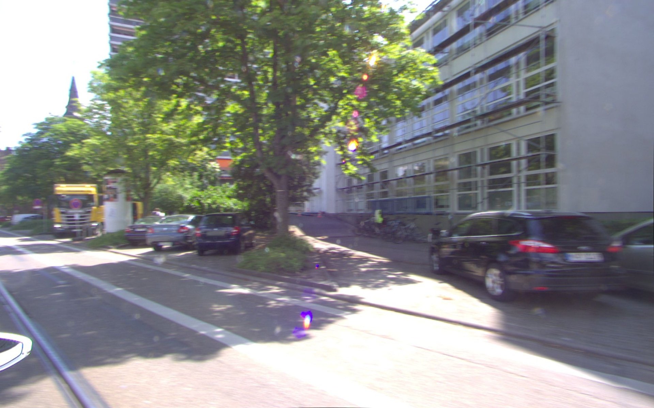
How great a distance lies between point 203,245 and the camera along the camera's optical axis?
37.6 ft

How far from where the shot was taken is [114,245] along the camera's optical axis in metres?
15.3

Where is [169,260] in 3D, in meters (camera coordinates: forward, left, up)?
(10.90, 5.15, -1.58)

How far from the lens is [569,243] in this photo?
4.95 metres

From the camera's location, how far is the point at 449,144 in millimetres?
17011

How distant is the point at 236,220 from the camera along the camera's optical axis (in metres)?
12.0

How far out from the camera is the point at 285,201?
12.1 metres

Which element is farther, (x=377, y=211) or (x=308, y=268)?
(x=377, y=211)

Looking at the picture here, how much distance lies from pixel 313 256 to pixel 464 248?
17.7 ft

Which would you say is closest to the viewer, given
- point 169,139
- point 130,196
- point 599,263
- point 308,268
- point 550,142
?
point 599,263

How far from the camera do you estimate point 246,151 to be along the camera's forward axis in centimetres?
1820

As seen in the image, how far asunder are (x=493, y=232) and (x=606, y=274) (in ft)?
5.61

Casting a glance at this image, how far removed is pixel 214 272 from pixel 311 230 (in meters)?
12.3

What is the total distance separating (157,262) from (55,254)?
5.28 metres

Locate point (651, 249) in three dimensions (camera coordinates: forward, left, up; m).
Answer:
(5.29, -5.14, -0.60)

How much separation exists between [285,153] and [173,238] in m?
5.56

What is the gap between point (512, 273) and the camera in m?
5.36

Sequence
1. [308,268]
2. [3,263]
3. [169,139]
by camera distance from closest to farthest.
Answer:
[308,268]
[3,263]
[169,139]

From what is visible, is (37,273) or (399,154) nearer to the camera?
(37,273)

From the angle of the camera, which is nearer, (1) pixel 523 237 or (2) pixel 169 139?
(1) pixel 523 237

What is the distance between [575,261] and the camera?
16.1 feet

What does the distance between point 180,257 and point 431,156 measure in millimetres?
13450

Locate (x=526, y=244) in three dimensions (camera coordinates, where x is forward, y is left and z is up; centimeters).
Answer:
(514, -305, -51)
